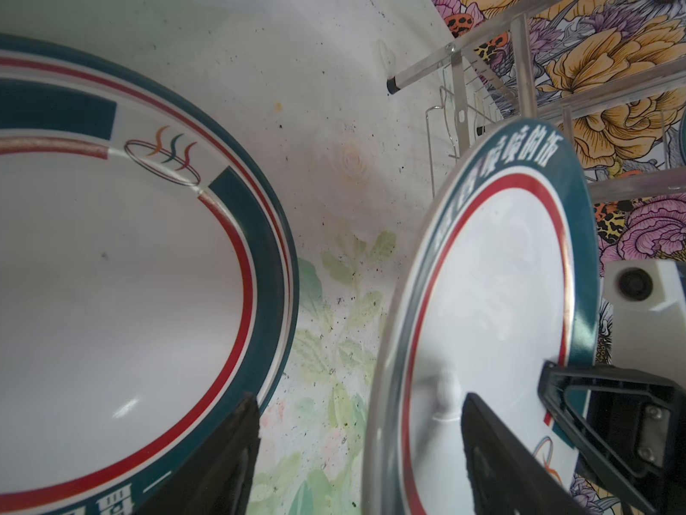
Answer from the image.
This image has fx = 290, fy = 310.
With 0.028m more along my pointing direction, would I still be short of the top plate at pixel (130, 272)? Yep.
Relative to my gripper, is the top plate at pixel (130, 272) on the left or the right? Going by the photo, left.
